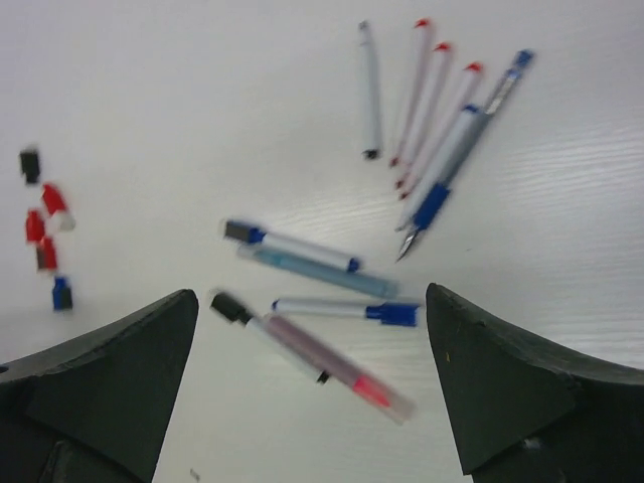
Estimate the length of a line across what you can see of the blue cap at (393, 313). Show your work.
Physical size ≈ 3.1 cm
Endpoints: (365, 312), (414, 315)
Size in pixels = sqrt((414 - 365)^2 + (315 - 312)^2) = 49 px
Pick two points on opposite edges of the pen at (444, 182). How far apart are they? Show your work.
Physical size ≈ 13.7 cm
Endpoints: (397, 259), (527, 49)
Size in pixels = sqrt((527 - 397)^2 + (259 - 49)^2) = 247 px
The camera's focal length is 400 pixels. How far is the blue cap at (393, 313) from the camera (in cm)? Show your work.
Distance = focal length * physical size / size in pixels = 400 * 3.1 / 49 = 25.3 cm
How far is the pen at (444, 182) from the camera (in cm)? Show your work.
Distance = focal length * physical size / size in pixels = 400 * 13.7 / 247 = 22.2 cm
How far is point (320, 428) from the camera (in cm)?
28.3
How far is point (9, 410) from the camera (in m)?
0.061
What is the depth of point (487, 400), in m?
0.094
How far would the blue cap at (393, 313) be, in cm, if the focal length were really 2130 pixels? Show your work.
Distance = focal length * physical size / size in pixels = 2130 * 3.1 / 49 = 134.8 cm
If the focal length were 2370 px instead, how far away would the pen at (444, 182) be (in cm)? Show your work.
Distance = focal length * physical size / size in pixels = 2370 * 13.7 / 247 = 131.5 cm
